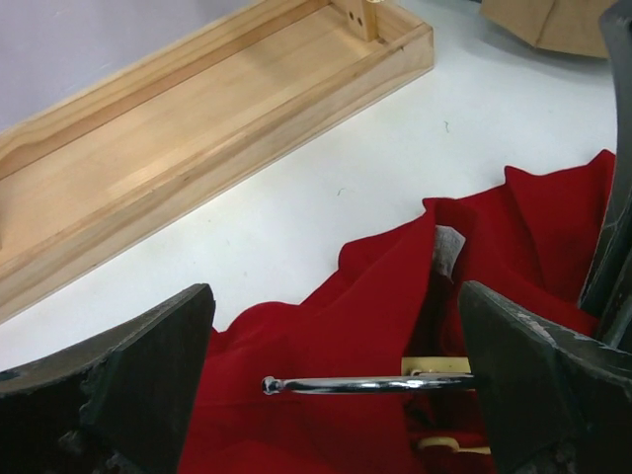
So is the spot at column 455, row 178 further from the camera than 8 inches, would you say? Yes or no?
yes
Find the depth of the spot at column 601, row 340. I need it in inches. Number only.
5.1
What's the distance from my viewpoint to the spot at column 336, row 281, in inches? Number only.
14.7
Need depth of the spot at column 535, row 403 from the camera. I need it in inches. Number only.
3.5
Say which is nearer to the lens: the spot at column 208, row 39 or the spot at column 578, row 80.
spot at column 578, row 80
Tell me how far into the scene the spot at column 287, row 298 sits, measured from the camera. I need it in inches. Number only.
15.1
